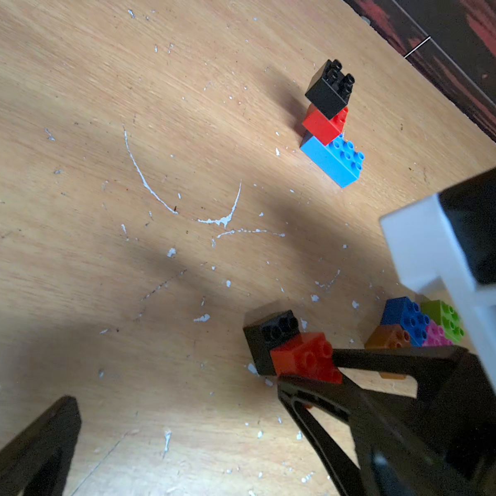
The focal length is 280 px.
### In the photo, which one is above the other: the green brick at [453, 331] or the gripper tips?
the green brick at [453, 331]

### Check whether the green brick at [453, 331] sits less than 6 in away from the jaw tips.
no

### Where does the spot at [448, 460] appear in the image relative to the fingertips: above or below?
below

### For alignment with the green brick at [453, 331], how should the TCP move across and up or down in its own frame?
right: 9.8 in, down: 4.2 in

